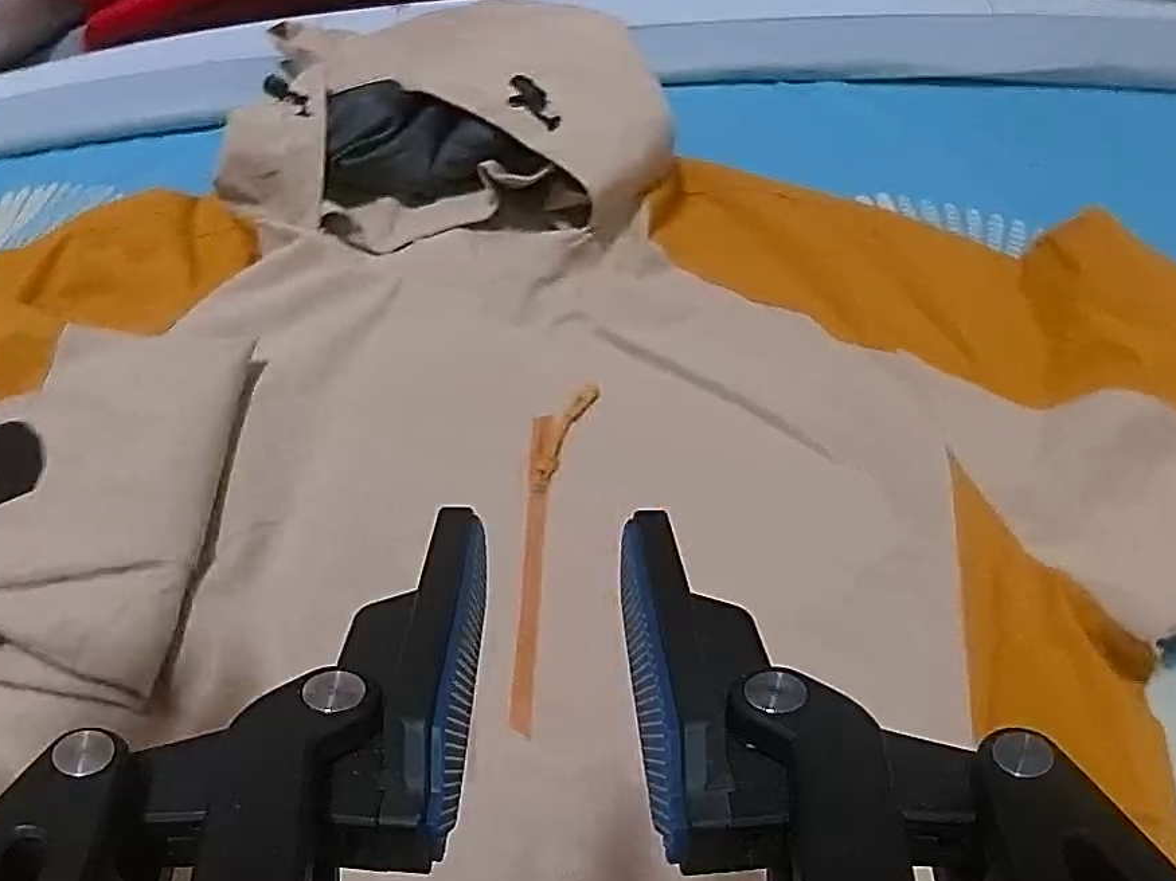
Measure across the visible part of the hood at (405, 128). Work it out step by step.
True size ≈ 23.4 cm
Edges: (224, 140), (667, 111)
Apparent size = √((667 − 224)² + (140 − 111)²) = 444 px
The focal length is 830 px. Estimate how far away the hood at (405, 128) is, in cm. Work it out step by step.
Depth = focal length × true size ÷ apparent size = 830 × 23.4 ÷ 444 = 43.7 cm
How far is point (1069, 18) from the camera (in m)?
0.61
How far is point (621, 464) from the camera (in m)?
0.34
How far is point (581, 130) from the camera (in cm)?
40.8
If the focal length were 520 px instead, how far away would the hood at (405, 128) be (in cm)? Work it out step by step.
Depth = focal length × true size ÷ apparent size = 520 × 23.4 ÷ 444 = 27.4 cm
